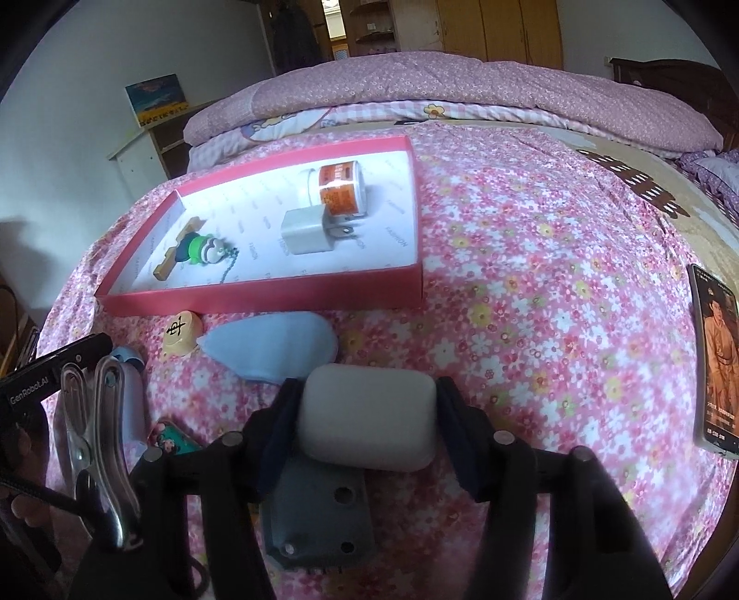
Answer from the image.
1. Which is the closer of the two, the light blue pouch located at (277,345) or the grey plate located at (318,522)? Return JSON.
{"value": "grey plate"}
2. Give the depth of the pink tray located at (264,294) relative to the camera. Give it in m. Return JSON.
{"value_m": 0.144}
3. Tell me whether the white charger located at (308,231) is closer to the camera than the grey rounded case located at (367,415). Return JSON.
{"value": false}
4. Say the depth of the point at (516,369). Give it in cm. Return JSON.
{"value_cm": 11.9}
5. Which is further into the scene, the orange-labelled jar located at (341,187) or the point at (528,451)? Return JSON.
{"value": "orange-labelled jar located at (341,187)"}
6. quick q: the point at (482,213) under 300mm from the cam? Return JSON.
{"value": true}
